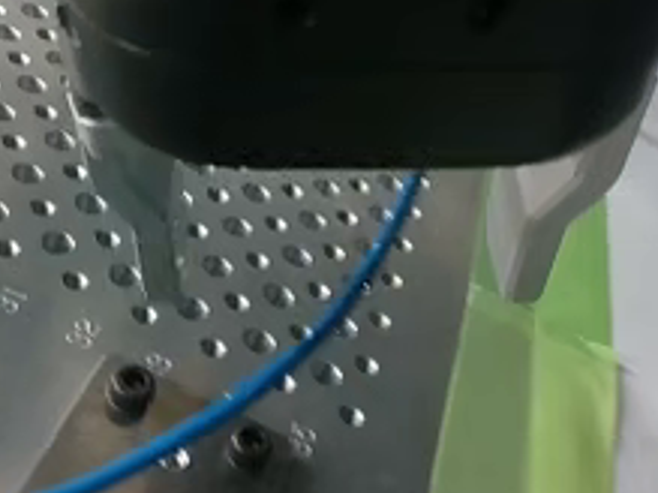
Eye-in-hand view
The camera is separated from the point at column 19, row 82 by 289 mm.
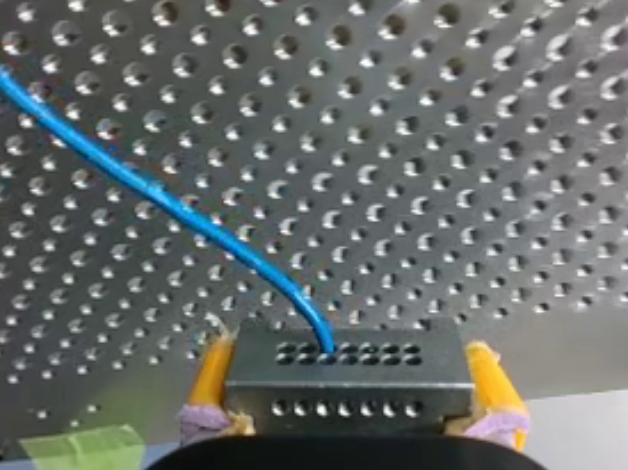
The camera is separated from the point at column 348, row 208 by 304 mm.
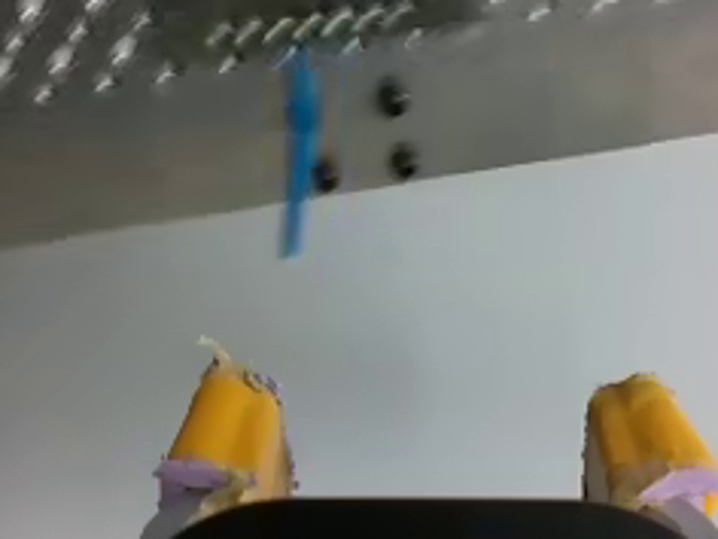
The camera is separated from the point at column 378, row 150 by 326 mm.
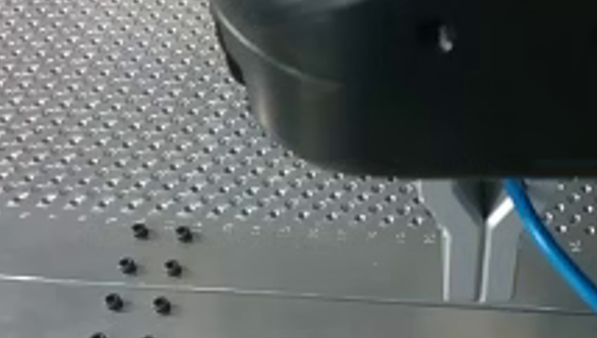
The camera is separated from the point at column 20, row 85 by 720 mm.
